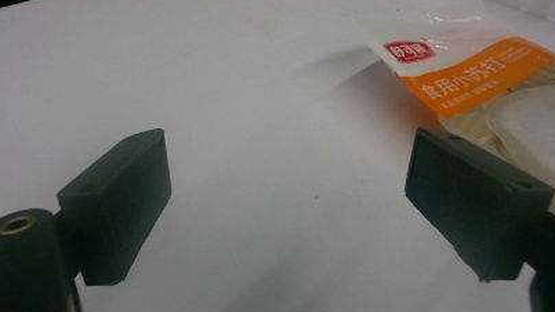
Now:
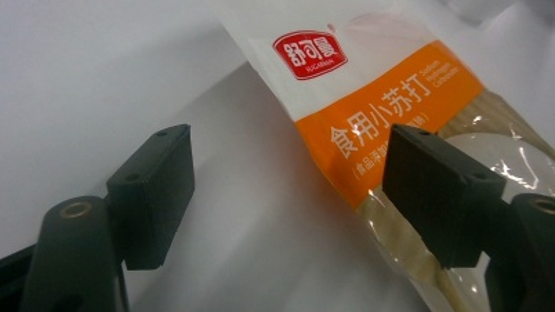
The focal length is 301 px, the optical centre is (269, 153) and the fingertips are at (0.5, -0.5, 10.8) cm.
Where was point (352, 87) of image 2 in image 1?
[439, 67]
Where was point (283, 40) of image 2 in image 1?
[389, 45]
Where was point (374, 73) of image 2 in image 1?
[457, 60]
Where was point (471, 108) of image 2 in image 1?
[544, 71]
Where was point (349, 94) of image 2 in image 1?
[437, 70]
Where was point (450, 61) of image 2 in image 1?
[525, 46]
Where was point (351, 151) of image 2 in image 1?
[437, 96]
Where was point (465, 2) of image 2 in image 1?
out of view
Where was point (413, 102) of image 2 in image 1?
[489, 73]
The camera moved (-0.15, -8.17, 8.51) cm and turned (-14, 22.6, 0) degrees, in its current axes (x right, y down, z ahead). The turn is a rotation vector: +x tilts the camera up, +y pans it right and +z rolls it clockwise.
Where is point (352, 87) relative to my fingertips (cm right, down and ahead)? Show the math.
Same point in image 1: (439, 67)
Lens distortion: small
Without the rotation = (439, 67) rotated by (14, -22.6, 0) degrees = (314, -3)
Disparity in y = -3 − 87 = -90 px
Pixels from centre = -3 − 153 = -156 px
Depth = (focal length × move down − pixels from centre × move ahead) / disparity = (301 × (-8.17) − (-156) × 8.51) / (-90) = (-2459.17 − (-1327.56)) / (-90) = -1131.61 / (-90) = 12.6 cm
Right of the camera = (x − centre x) × depth / focal length = (352 − 269) × 12.6 / 301 = 3.5 cm
Down from the camera = (y − centre y) × depth / focal length = (87 − 153) × 12.6 / 301 = -2.8 cm
Offset = (right, down, depth) − fingertips = (3.5, -2.8, 12.6) − (0.5, -0.5, 10.8) = (3.0, -2.3, 1.8) cm
Would the fingertips close on that exact spot? no
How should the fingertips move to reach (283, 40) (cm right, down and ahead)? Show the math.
Same point in image 1: (389, 45)
Lens distortion: small
Without the rotation = (389, 45) rotated by (14, -22.6, 0) degrees = (270, -36)
Disparity in y = -36 − 40 = -76 px
Pixels from centre = -36 − 153 = -189 px
Depth = (focal length × move down − pixels from centre × move ahead) / disparity = (301 × (-8.17) − (-189) × 8.51) / (-76) = (-2459.17 − (-1608.39)) / (-76) = -850.78 / (-76) = 11.2 cm
Right of the camera = (x − centre x) × depth / focal length = (283 − 269) × 11.2 / 301 = 0.5 cm
Down from the camera = (y − centre y) × depth / focal length = (40 − 153) × 11.2 / 301 = -4.2 cm
Offset = (right, down, depth) − fingertips = (0.5, -4.2, 11.2) − (0.5, -0.5, 10.8) = (0.0, -3.7, 0.4) cm
Would the fingertips close on that exact spot? no
